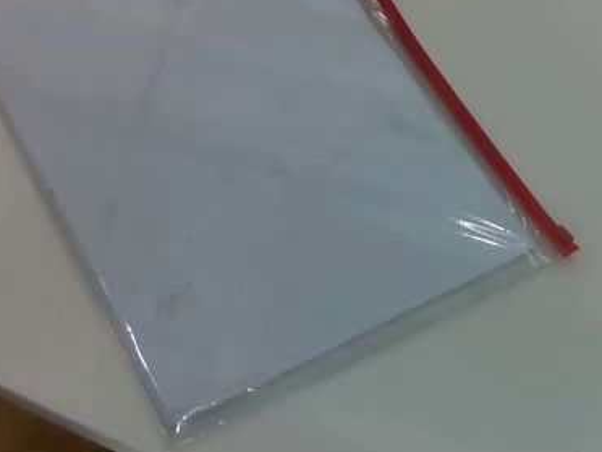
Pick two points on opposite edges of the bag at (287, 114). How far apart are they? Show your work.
Physical span ~ 23.4 cm
Endpoints: (61, 232), (419, 47)
Span in pixels = sqrt((419 - 61)**2 + (232 - 47)**2) = 403 px
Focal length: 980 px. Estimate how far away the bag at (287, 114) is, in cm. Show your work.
Distance from the camera = focal length * physical span / span in pixels = 980 * 23.4 / 403 = 56.9 cm
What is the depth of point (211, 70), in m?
0.577
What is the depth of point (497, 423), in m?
0.492
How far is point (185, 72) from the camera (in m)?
0.574
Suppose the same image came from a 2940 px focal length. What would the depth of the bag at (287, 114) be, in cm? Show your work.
Distance from the camera = focal length * physical span / span in pixels = 2940 * 23.4 / 403 = 170.7 cm
